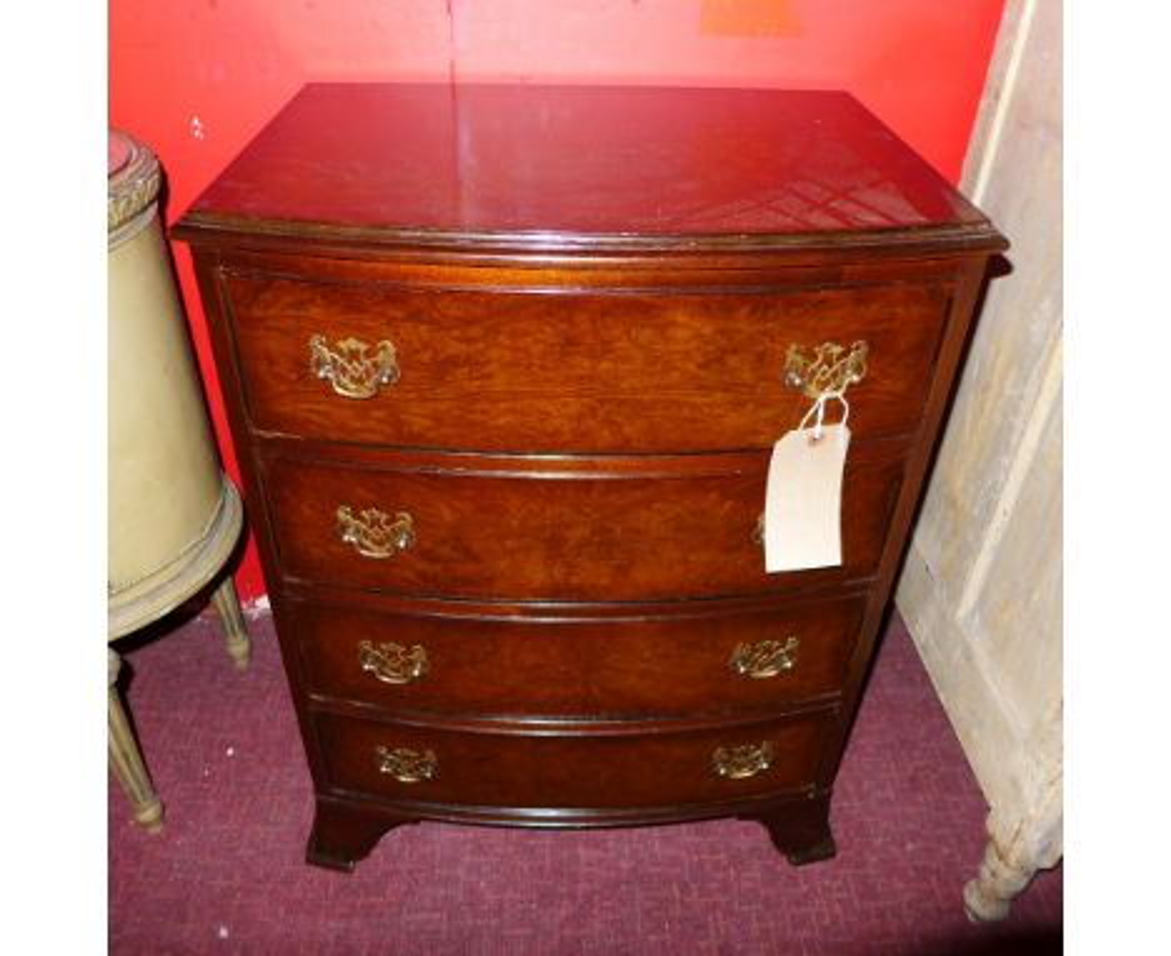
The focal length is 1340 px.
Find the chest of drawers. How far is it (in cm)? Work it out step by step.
Pixel: (574, 439)
Endpoints: (521, 822), (619, 93)
Size in the image = sqrt((619 - 521)^2 + (822 - 93)^2) = 736 px
Real size ≈ 59.8 cm
Depth = focal length * real size / size in the image = 1340 * 59.8 / 736 = 108.9 cm
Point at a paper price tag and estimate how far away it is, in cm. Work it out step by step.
Pixel: (804, 499)
Endpoints: (794, 569), (816, 429)
Size in the image = sqrt((816 - 794)^2 + (569 - 429)^2) = 142 px
Real size ≈ 11.5 cm
Depth = focal length * real size / size in the image = 1340 * 11.5 / 142 = 108.5 cm
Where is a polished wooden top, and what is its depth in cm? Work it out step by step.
Pixel: (584, 173)
Endpoints: (231, 166), (989, 226)
Size in the image = sqrt((989 - 231)^2 + (226 - 166)^2) = 760 px
Real size ≈ 60.5 cm
Depth = focal length * real size / size in the image = 1340 * 60.5 / 760 = 106.7 cm
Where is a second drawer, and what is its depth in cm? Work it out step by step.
Pixel: (556, 526)
Endpoints: (271, 521), (887, 526)
Size in the image = sqrt((887 - 271)^2 + (526 - 521)^2) = 616 px
Real size ≈ 51.3 cm
Depth = focal length * real size / size in the image = 1340 * 51.3 / 616 = 111.6 cm
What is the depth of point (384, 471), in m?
1.079
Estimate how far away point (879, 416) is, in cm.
106.9
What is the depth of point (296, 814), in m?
1.498
